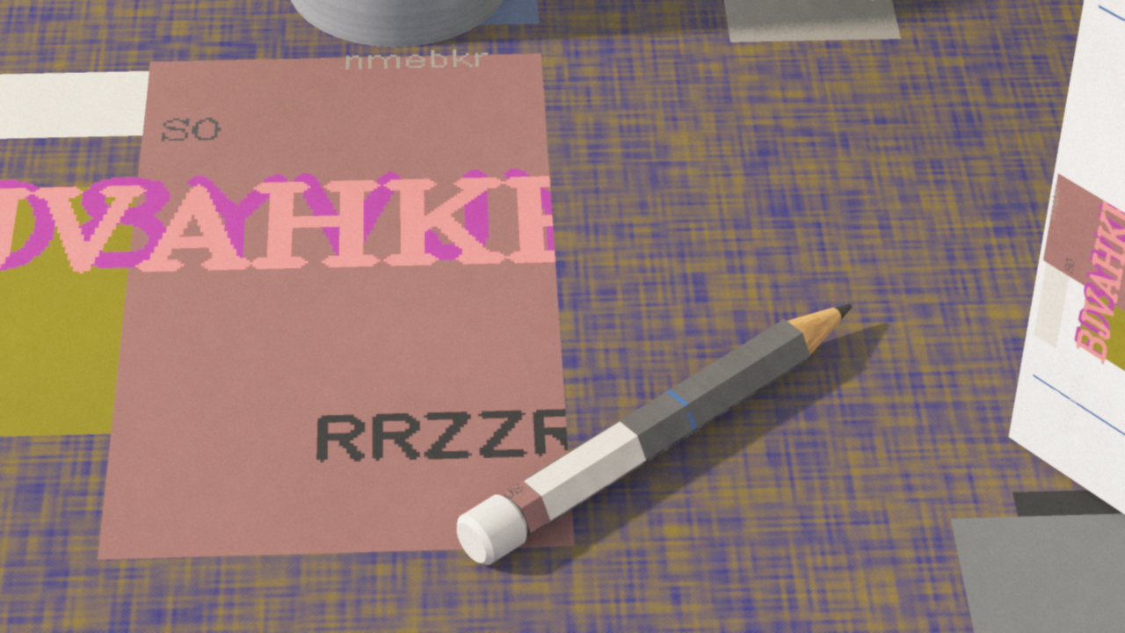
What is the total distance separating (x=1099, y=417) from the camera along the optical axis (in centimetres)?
47.7

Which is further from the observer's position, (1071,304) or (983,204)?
(983,204)

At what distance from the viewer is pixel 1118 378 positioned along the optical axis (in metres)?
0.469

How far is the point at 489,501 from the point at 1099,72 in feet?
0.419

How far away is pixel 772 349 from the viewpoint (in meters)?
0.503

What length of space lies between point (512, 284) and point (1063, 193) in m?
0.119

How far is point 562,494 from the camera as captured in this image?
1.567 feet

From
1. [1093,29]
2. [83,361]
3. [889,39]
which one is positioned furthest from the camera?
[889,39]

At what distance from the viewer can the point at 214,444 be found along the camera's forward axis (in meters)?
0.497

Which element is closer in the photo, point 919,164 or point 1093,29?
point 1093,29

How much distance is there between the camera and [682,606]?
0.469 metres

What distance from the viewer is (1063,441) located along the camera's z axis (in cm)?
48.8

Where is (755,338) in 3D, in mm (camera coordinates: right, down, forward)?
(36, 4, 505)

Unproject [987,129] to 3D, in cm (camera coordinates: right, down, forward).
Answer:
(8.9, -3.9, 56.6)

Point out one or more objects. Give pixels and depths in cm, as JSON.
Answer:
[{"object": "pencil", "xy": [641, 436], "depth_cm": 48.7}]

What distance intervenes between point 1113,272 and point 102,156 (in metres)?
0.214

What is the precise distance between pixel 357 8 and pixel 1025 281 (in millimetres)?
154

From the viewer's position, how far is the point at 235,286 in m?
0.528
